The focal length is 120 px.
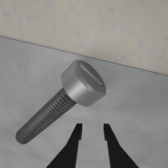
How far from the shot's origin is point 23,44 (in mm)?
111

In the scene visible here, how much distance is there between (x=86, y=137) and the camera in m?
0.169

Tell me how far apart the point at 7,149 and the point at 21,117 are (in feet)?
0.305

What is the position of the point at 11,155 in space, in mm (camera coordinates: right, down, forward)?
(-129, 127, 217)

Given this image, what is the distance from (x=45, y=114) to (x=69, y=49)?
6.5 cm

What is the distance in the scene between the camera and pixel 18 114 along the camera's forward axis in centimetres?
15.9

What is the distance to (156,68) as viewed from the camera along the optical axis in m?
0.110

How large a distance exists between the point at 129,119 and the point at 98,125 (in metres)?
0.040

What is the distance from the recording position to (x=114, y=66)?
11.1 centimetres

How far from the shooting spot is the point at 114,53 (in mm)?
108

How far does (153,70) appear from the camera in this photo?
111 millimetres

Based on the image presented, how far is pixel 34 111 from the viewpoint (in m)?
0.154

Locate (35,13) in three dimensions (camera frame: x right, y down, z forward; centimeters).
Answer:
(-3.9, -5.8, 9.9)

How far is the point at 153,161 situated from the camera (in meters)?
0.183

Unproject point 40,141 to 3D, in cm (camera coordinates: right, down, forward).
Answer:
(-6.7, 8.9, 18.6)

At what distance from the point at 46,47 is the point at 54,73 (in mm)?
26
